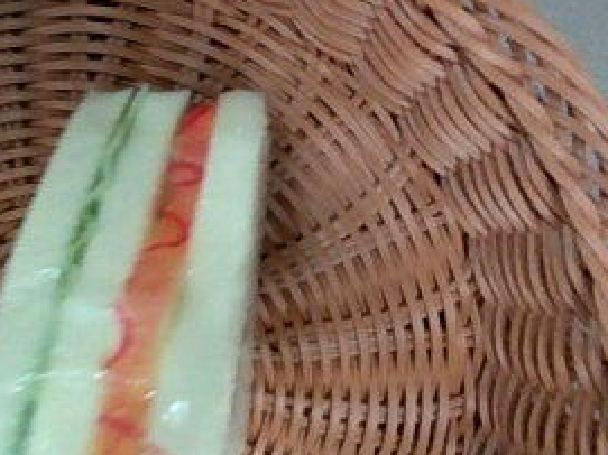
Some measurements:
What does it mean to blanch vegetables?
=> Boil briefly, then cool quickly
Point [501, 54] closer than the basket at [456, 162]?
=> yes
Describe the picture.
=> A wrapped sandwich with green and orange-red fillings sits in a brown woven wicker basket.
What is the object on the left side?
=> A sandwich
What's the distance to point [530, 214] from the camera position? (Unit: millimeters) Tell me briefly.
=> The distance from the camera to point [530, 214] is 196 millimetres.
